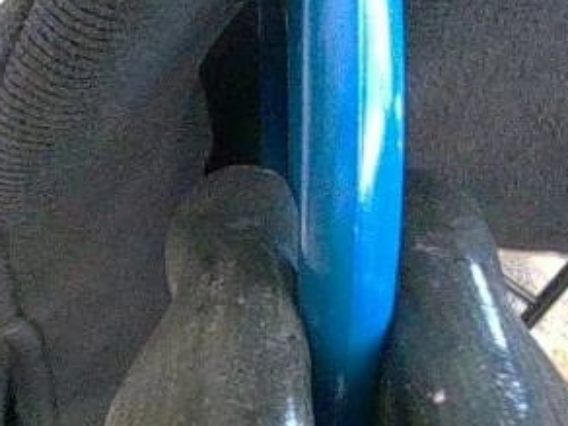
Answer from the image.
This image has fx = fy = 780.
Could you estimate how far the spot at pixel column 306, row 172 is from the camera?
6.9 cm.

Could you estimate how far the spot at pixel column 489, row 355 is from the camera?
6.2 cm.

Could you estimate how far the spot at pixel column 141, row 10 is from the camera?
9.6 cm.

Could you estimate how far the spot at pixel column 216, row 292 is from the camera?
6.7 cm.

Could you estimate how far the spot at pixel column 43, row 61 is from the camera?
10.1 cm.

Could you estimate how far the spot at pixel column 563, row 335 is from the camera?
112.5 cm.

